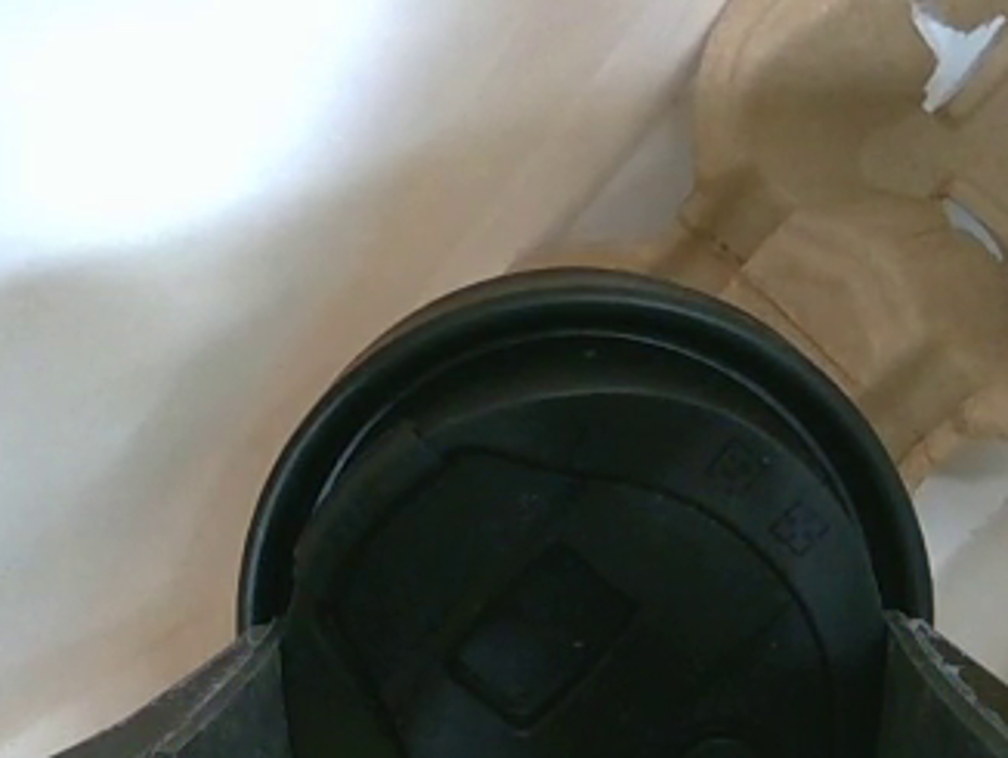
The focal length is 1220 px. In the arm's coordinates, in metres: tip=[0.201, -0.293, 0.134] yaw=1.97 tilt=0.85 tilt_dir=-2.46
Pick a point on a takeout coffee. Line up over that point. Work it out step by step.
Takeout coffee: at (585, 651)
Going straight down, the gripper lands at: (595, 651)
Gap right in the image ≈ 0.002 m
Gap up in the image ≈ 0.001 m
Image right, in the arm's axes = (cos(yaw), sin(yaw)) = (cos(1.97), sin(1.97)) = (-0.389, 0.921)
Image up, in the arm's axes = (-sin(yaw), cos(yaw)) = (-0.921, -0.389)
Move = gap right × image right + gap up × image up = 0.002 × (-0.389, 0.921) + 0.001 × (-0.921, -0.389) = (-0.002, 0.001) m
Goal = tip + move = (0.201, -0.293) + (-0.002, 0.001) = (0.199, -0.292) m
Distance to move = √((-0.002)² + 0.001²) = 0.002 m
Lined up already (within 0.02 m)? 0.002 < 0.02, so yes
